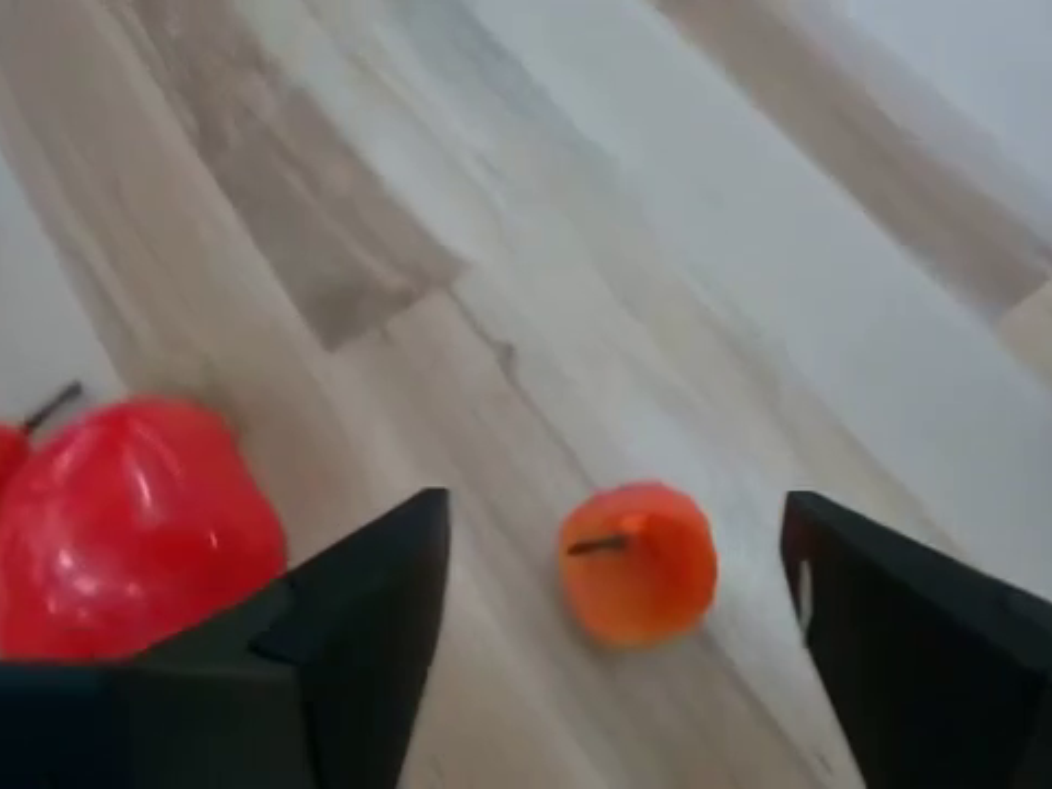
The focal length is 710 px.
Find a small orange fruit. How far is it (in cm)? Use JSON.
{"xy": [641, 564], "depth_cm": 13.4}
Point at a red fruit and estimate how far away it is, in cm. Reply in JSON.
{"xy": [126, 527], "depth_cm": 13.3}
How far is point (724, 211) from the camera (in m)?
0.181
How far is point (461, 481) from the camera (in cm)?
15.8
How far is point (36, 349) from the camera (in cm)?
17.1
